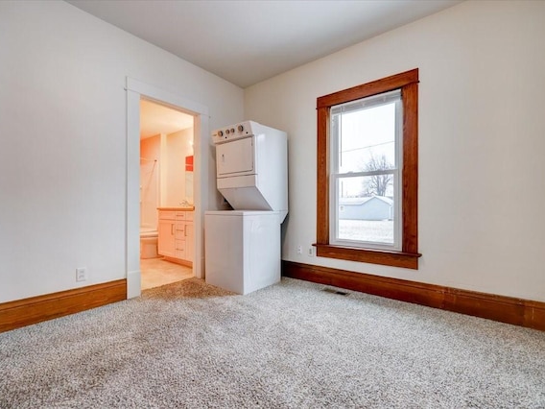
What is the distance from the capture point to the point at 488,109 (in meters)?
2.09

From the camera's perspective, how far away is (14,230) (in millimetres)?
1899

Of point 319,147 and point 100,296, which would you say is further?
point 319,147

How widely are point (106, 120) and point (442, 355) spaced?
3.12 m

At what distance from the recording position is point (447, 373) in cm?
139

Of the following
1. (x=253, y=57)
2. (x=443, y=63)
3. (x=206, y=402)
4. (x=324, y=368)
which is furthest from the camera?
(x=253, y=57)

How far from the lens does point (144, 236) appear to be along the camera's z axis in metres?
4.60

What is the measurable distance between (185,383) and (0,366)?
1.07m

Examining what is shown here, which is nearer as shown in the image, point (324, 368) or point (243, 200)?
point (324, 368)

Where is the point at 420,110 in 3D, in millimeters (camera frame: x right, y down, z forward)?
(1338, -844, 2392)

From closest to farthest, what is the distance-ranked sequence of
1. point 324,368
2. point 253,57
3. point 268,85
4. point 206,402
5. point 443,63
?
point 206,402
point 324,368
point 443,63
point 253,57
point 268,85

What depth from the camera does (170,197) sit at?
550cm

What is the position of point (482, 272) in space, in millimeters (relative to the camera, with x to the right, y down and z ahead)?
(1677, 542, 2126)

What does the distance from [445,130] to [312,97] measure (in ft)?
4.80

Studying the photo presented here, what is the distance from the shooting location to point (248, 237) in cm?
271

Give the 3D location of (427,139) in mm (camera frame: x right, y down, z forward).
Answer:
(1380, -577, 2361)

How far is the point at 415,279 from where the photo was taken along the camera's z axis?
2421mm

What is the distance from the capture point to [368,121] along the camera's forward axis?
2.79 metres

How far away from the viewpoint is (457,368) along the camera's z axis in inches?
56.6

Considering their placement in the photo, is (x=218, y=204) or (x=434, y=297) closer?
(x=434, y=297)

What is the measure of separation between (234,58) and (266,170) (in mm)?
1358

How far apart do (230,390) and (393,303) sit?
1743 millimetres

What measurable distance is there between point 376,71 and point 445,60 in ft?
1.93
